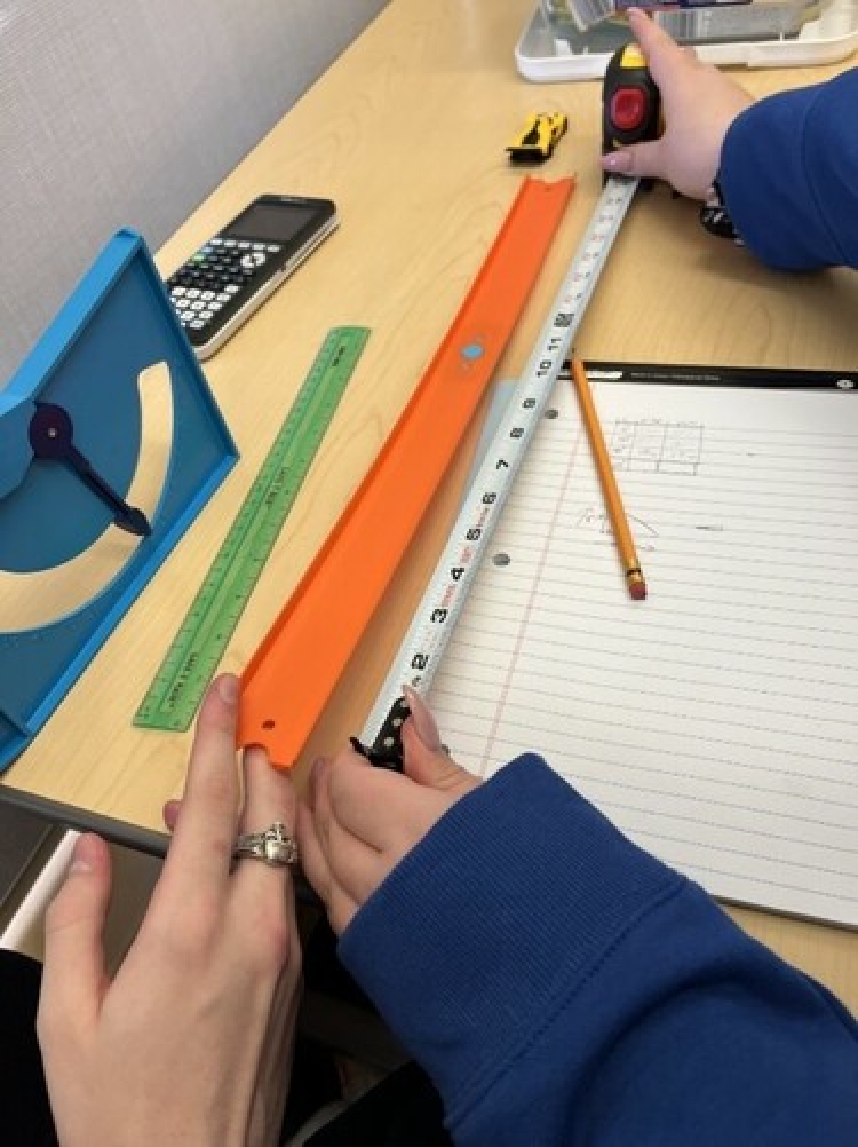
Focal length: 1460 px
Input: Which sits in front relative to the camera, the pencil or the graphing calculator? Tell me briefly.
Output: The pencil, by the look of it.
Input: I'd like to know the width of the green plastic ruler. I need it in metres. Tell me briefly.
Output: roughly 0.027 metres
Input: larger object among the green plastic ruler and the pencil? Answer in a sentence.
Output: The green plastic ruler is larger.
